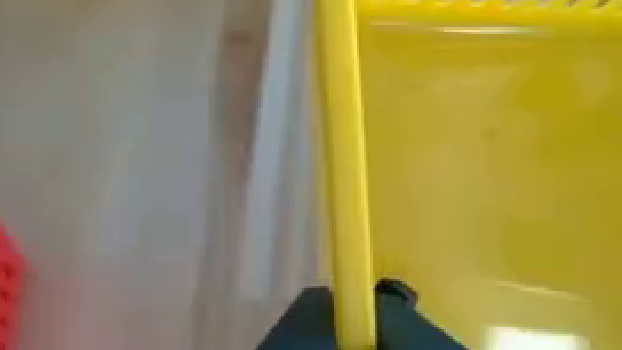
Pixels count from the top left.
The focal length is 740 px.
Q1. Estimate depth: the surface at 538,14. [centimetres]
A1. The surface at 538,14 is at a depth of 19.1 centimetres.

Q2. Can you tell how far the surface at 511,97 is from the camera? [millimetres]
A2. Along the camera's viewing axis, the surface at 511,97 is 190 millimetres out.

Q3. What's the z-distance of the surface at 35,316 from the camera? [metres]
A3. The surface at 35,316 is at a depth of 0.211 metres.

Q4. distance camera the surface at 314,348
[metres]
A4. Seen from the camera, the surface at 314,348 lies at a depth of 0.082 metres.

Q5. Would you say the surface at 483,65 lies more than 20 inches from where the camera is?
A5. No.

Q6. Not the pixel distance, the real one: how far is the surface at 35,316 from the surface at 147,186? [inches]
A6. The direct distance between the surface at 35,316 and the surface at 147,186 works out to 2.0 inches.

